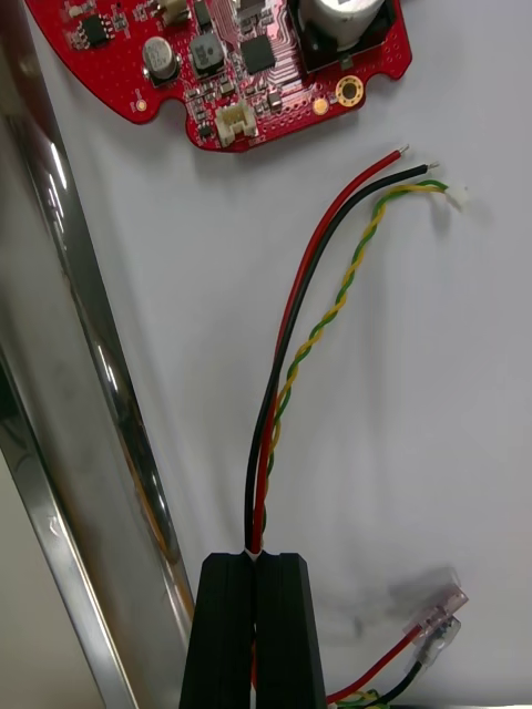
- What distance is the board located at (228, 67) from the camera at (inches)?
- In this image, the depth of the board located at (228, 67) is roughly 3.7 in.
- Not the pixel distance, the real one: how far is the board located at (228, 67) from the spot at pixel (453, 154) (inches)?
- Measured point to point, the board located at (228, 67) and the spot at pixel (453, 154) are 2.2 in apart.
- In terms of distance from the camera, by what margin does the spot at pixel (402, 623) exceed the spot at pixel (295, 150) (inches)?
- The difference in camera distance, the spot at pixel (402, 623) minus the spot at pixel (295, 150), is 1.4 in.
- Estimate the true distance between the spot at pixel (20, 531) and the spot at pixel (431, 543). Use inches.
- A string stretched from the spot at pixel (20, 531) to the spot at pixel (431, 543) would measure 5.6 in.
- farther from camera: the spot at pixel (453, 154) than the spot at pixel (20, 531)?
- no
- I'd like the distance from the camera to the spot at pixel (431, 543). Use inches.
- The distance from the camera to the spot at pixel (431, 543) is 5.2 in.
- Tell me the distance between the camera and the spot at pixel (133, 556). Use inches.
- The estimated depth of the spot at pixel (133, 556) from the camera is 5.1 in.
